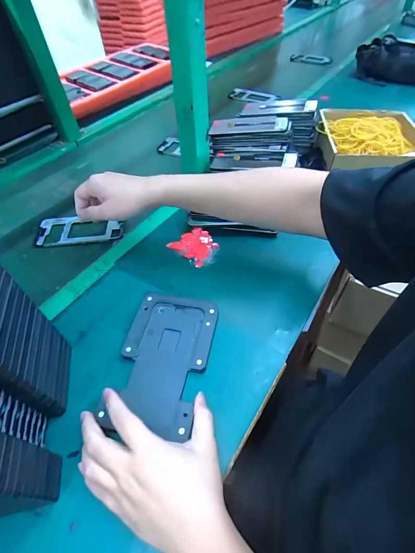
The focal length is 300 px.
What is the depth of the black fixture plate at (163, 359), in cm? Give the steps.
Edge pixels: (196, 300), (164, 439)
Physical span ≈ 18.4 cm
Apparent span = √((196 - 164)² + (439 - 300)²) = 143 px
Depth = focal length × physical span / apparent span = 300 × 18.4 / 143 = 38.6 cm
